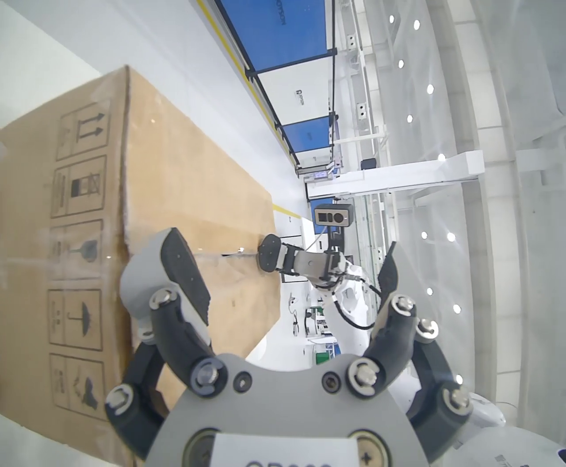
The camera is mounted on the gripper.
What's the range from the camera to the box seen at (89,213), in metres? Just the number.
0.114
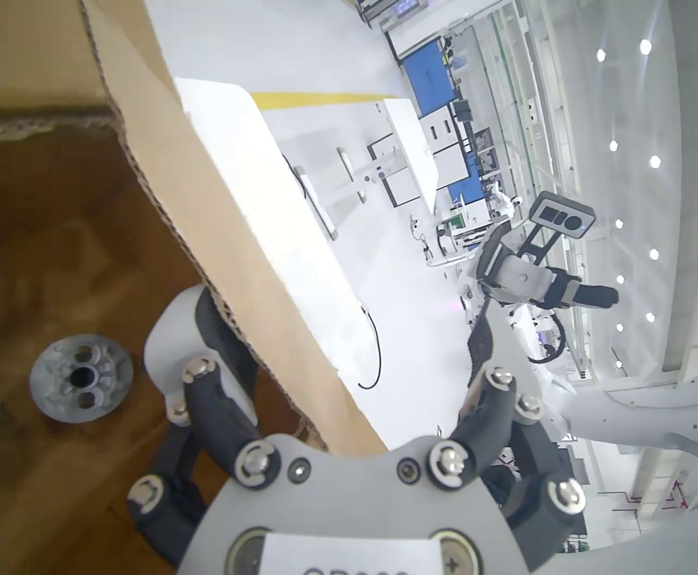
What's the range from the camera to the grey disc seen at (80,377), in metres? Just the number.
0.163
